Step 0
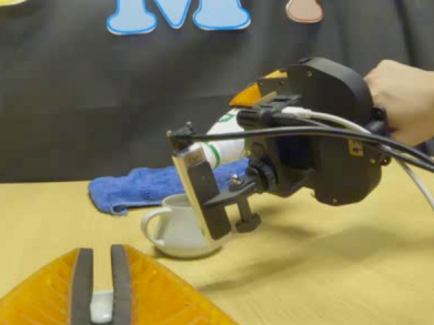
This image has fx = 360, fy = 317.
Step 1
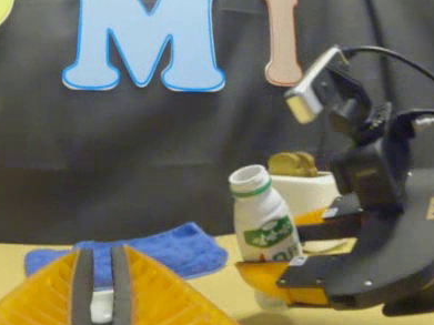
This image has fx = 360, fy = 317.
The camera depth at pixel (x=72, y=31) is 0.632 metres.
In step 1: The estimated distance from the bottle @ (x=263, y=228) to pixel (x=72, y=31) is 0.591 metres.
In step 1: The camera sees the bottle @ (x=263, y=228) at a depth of 0.288 metres.
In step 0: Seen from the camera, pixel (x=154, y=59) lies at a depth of 0.784 metres.
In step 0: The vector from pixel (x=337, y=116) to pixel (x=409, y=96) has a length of 0.080 metres.
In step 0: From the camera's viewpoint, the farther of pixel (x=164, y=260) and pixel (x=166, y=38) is pixel (x=166, y=38).
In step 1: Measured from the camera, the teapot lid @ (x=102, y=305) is 0.105 metres away.
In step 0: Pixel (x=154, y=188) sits 0.644 metres from the camera.
